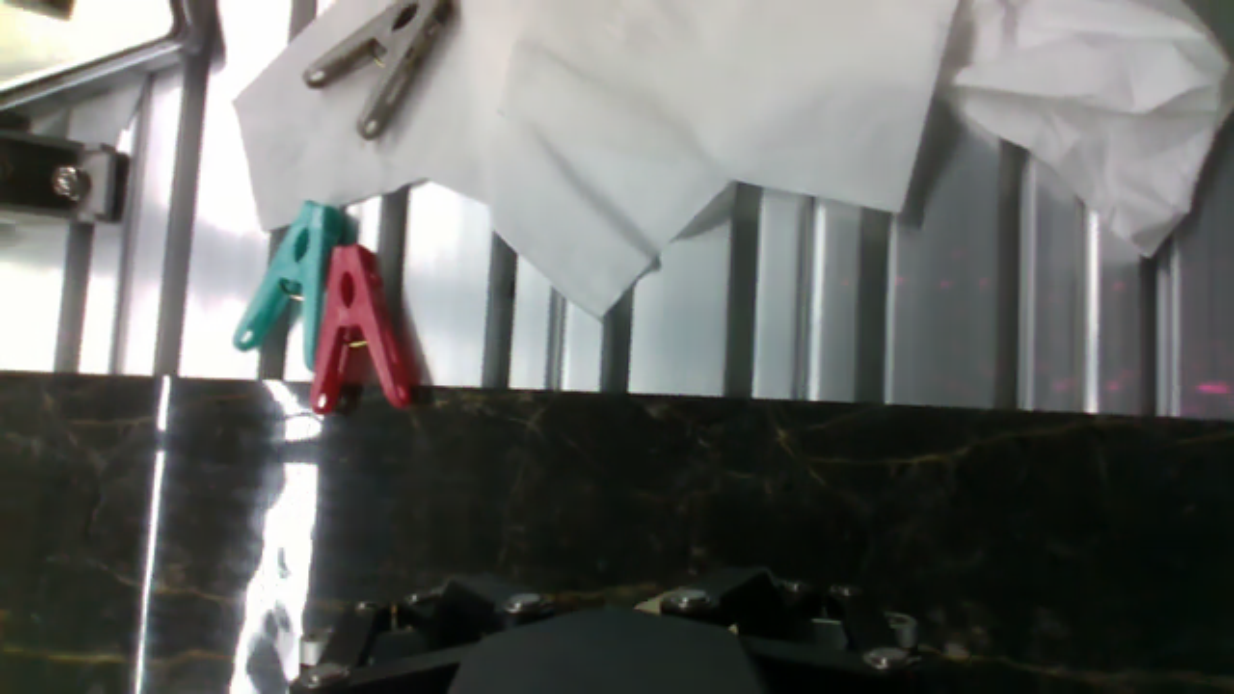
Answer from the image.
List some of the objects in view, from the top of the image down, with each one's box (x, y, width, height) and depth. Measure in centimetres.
- metal clothespin: [303, 0, 148, 141]; 29.1 cm
- crumpled white tissue: [951, 0, 283, 256]; 24.7 cm
- crumpled white tissue: [488, 0, 468, 314]; 28.0 cm
- green clothespin: [233, 202, 116, 166]; 29.0 cm
- red clothespin: [310, 245, 105, 169]; 28.4 cm

